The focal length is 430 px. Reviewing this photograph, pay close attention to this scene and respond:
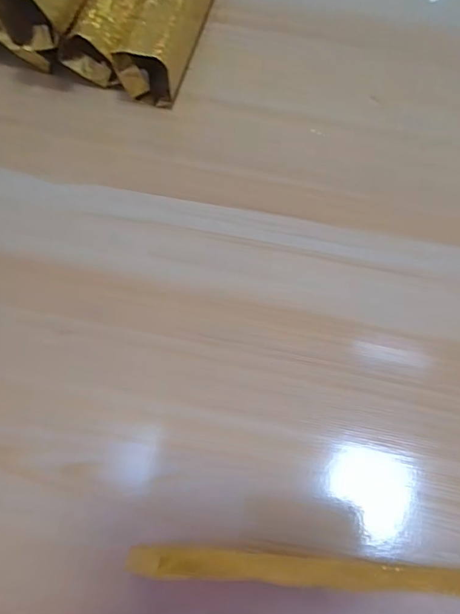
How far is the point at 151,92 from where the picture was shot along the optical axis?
274mm

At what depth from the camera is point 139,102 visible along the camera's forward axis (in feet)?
0.907

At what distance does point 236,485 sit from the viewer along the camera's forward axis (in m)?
0.184

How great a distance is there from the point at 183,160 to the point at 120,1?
0.279 feet

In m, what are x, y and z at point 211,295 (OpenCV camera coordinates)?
(-0.008, -0.003, 0.222)

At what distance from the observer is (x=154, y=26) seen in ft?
0.829

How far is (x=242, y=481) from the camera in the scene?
185mm

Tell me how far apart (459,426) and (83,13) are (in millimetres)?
287

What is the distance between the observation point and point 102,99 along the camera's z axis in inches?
11.08

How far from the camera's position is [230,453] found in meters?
0.191

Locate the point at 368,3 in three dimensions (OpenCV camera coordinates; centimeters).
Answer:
(9.4, -19.4, 31.0)

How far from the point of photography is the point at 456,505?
6.51 inches

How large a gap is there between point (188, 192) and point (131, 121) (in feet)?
0.164

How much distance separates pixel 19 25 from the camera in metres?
0.258

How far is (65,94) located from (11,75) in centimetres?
3.2

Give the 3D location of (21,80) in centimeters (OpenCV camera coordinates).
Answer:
(-11.9, -12.6, 29.0)
